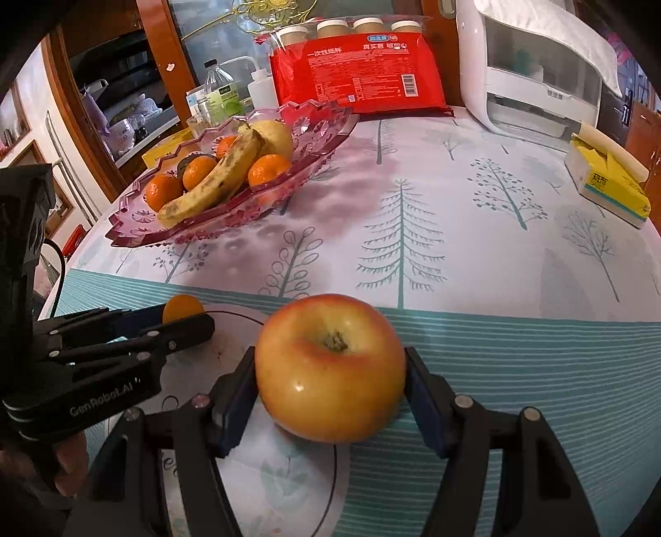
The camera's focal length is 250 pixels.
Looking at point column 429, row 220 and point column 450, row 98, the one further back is point column 450, row 98.
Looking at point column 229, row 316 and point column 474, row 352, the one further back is point column 229, row 316.
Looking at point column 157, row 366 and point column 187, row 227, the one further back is point column 187, row 227.
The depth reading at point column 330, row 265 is 18.0 cm.
